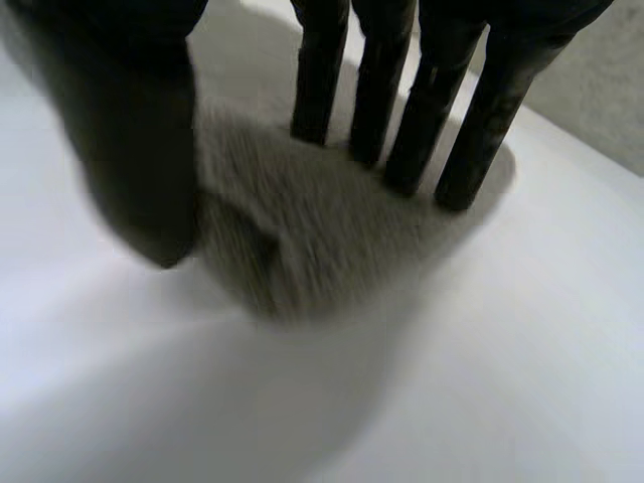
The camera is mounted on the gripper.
[request] Does the point at 627,52 sit beyond the 30cm mark from the camera?
[reply] yes
[request] Does the point at 610,119 sit beyond the 90cm mark from the camera?
[reply] no
[request] Does the point at 635,124 sit beyond the 28cm mark from the camera?
[reply] yes
